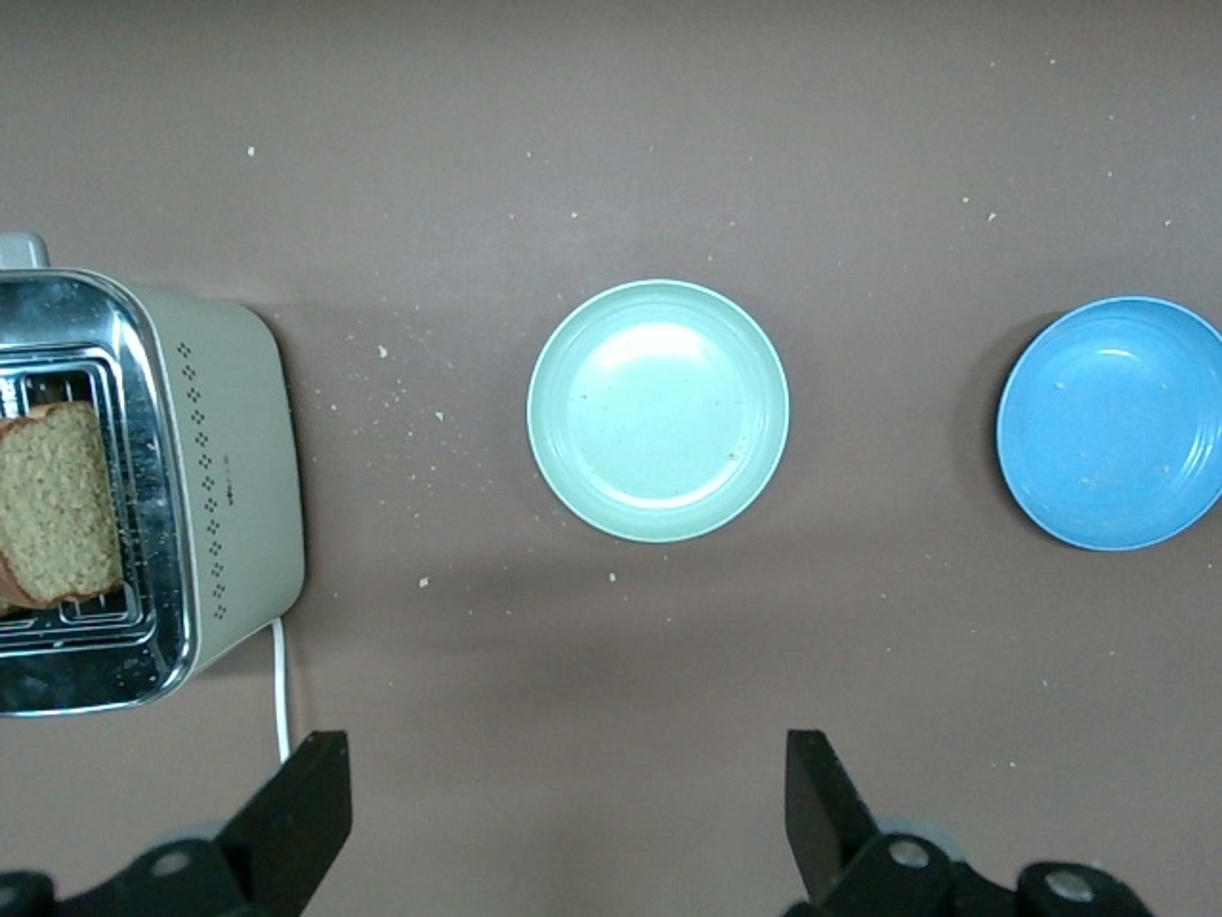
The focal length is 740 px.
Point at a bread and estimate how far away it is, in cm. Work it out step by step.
Location: (58, 511)
Edges: (61, 404), (61, 602)
Apparent size = 602 - 404 = 198 px
Physical size ~ 10.7 cm
Distance from the camera = focal length * physical size / apparent size = 740 * 10.7 / 198 = 40.0 cm
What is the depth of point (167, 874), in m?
0.100
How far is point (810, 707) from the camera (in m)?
0.619
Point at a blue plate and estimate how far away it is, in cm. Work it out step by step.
Location: (1110, 419)
Edges: (1109, 300), (1109, 549)
Apparent size = 549 - 300 = 249 px
Physical size ~ 19.6 cm
Distance from the camera = focal length * physical size / apparent size = 740 * 19.6 / 249 = 58.2 cm
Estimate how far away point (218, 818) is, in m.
0.617
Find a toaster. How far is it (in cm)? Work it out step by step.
Location: (180, 371)
Edges: (151, 287), (151, 700)
Apparent size = 700 - 287 = 413 px
Physical size ~ 23.9 cm
Distance from the camera = focal length * physical size / apparent size = 740 * 23.9 / 413 = 42.8 cm
